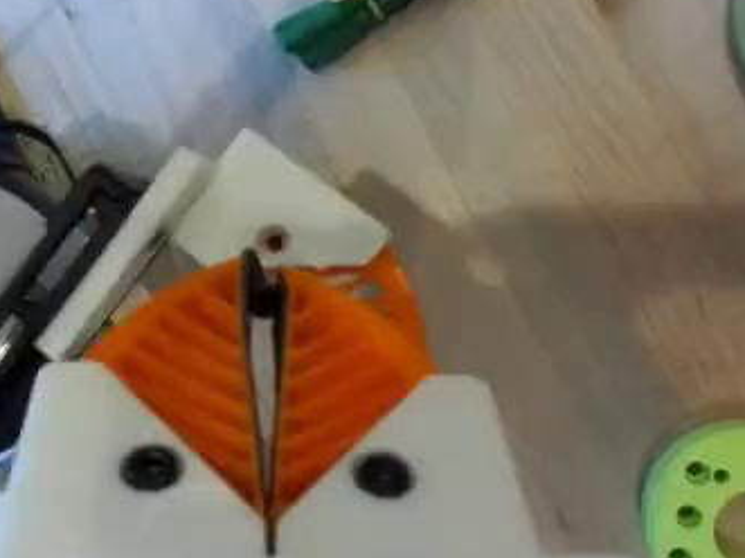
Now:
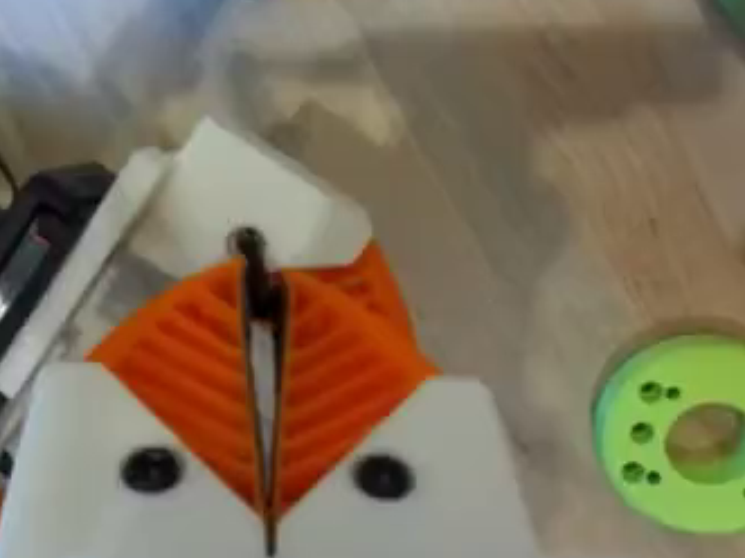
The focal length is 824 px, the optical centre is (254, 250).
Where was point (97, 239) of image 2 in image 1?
[140, 225]
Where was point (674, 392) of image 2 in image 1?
[722, 475]
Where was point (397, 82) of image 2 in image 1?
[449, 154]
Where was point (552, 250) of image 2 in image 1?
[597, 324]
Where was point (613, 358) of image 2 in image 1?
[660, 439]
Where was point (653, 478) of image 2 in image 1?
out of view
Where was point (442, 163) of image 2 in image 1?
[489, 232]
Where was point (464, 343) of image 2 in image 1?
[507, 412]
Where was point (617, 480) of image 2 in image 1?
out of view
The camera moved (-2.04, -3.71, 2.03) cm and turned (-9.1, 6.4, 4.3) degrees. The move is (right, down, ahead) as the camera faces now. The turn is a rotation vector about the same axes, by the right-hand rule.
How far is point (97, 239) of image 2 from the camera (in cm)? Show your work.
In image 1: (140, 225)
Lens distortion: small
Without the rotation = (140, 225) rotated by (9.1, -6.4, -4.3) degrees = (35, 103)
Shift in y = 103 - 239 = -136 px
Pixels from centre = 103 - 250 = -147 px
Depth = (focal length * move down - pixels from centre * move ahead) / shift = (824 * (-3.71) - (-147) * 2.03) / (-136) = (-3057.04 - (-298.41)) / (-136) = -2758.63 / (-136) = 20.3 cm
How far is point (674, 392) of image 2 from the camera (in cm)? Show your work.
In image 1: (722, 475)
Lens distortion: small
Without the rotation = (722, 475) rotated by (9.1, -6.4, -4.3) degrees = (606, 302)
Shift in y = 302 - 392 = -90 px
Pixels from centre = 302 - 250 = 52 px
Depth = (focal length * move down - pixels from centre * move ahead) / shift = (824 * (-3.71) - 52 * 2.03) / (-90) = (-3057.04 - 105.56) / (-90) = -3162.6 / (-90) = 35.1 cm
